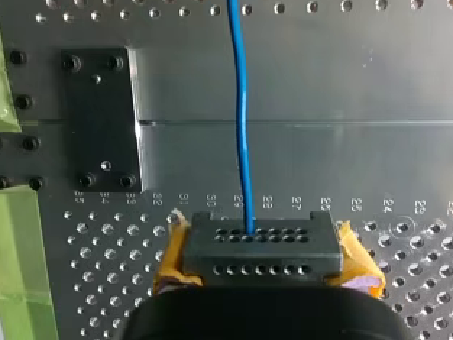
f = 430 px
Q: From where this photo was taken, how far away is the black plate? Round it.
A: roughly 12 inches
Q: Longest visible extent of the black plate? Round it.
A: roughly 4 inches
